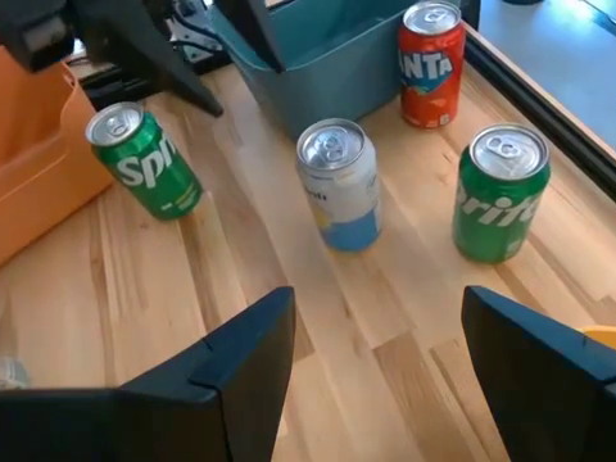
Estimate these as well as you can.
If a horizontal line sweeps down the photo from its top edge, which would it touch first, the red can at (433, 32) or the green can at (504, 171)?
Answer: the red can
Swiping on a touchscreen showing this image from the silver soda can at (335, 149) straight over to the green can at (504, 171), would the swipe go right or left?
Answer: right
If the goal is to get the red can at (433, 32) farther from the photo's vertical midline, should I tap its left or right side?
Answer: left
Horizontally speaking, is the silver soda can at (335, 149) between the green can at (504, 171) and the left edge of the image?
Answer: yes
